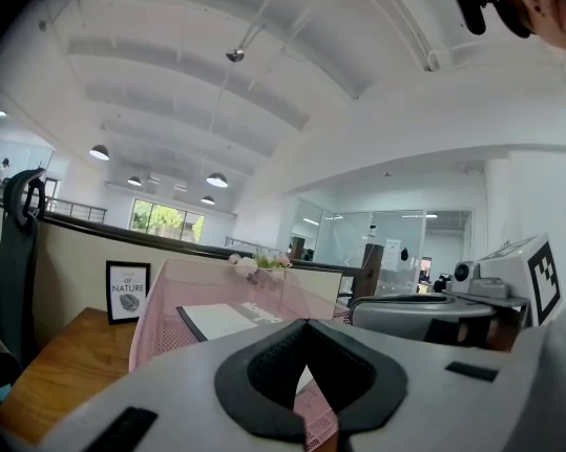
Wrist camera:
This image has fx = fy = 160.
**Is the surface at x=356, y=275 in excess of 60 cm from the lens?
[A] No [B] Yes**
[B]

**Checking: how far is the organizer near x=167, y=309 from my camera right now?
[A] 103 cm [B] 53 cm [C] 27 cm**
[C]

**How far off is the surface at x=260, y=169 from whoever took this picture?
[A] 291 cm [B] 828 cm [C] 491 cm**
[C]

**Which has the larger depth value, the surface at x=281, y=192 or the surface at x=308, y=250?
[A] the surface at x=308, y=250 [B] the surface at x=281, y=192**
[A]

**How much extra depth does the surface at x=386, y=195 have over the surface at x=176, y=242?
[A] 104 cm [B] 262 cm [C] 165 cm [D] 66 cm**
[B]

**The surface at x=240, y=115 — depth?
[A] 40 cm [B] 162 cm [C] 324 cm [D] 81 cm**
[C]

**How far apart, point to point, are the surface at x=240, y=115 and the organizer near x=167, y=309?
[A] 48 cm [B] 404 cm [C] 97 cm [D] 199 cm**
[B]

